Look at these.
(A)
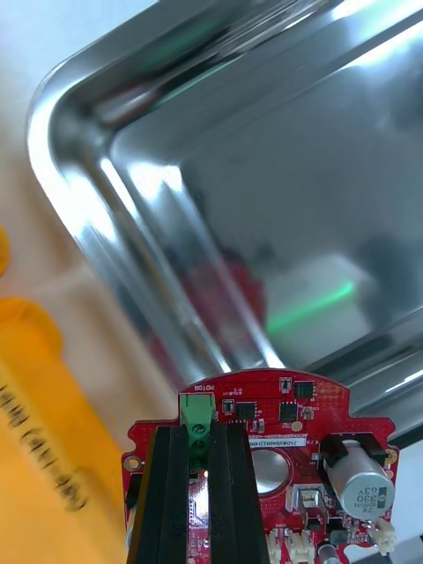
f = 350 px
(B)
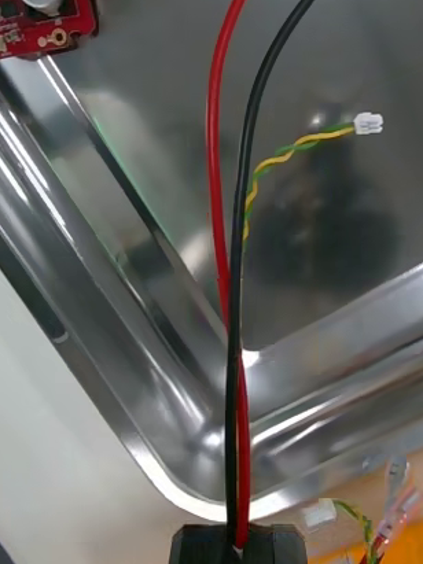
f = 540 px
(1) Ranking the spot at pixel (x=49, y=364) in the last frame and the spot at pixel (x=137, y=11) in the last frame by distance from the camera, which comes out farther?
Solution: When the spot at pixel (x=49, y=364) in the last frame and the spot at pixel (x=137, y=11) in the last frame are compared by camera distance, the farther is the spot at pixel (x=49, y=364) in the last frame.
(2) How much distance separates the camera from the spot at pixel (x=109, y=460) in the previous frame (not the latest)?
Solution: The camera sees the spot at pixel (x=109, y=460) in the previous frame (not the latest) at a depth of 20.0 cm.
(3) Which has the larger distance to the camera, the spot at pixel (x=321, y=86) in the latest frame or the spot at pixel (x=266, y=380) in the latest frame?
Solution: Between the spot at pixel (x=321, y=86) in the latest frame and the spot at pixel (x=266, y=380) in the latest frame, the greater distance from the camera belongs to the spot at pixel (x=266, y=380) in the latest frame.
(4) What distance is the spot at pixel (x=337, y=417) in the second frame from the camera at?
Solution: The depth at the spot at pixel (x=337, y=417) in the second frame is 22.7 cm.
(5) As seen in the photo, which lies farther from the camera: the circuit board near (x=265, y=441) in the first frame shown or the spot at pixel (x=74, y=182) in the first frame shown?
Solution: Of the circuit board near (x=265, y=441) in the first frame shown and the spot at pixel (x=74, y=182) in the first frame shown, the more distant from the viewpoint is the spot at pixel (x=74, y=182) in the first frame shown.
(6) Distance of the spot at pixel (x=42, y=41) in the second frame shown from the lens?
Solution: The depth at the spot at pixel (x=42, y=41) in the second frame shown is 21.3 cm.
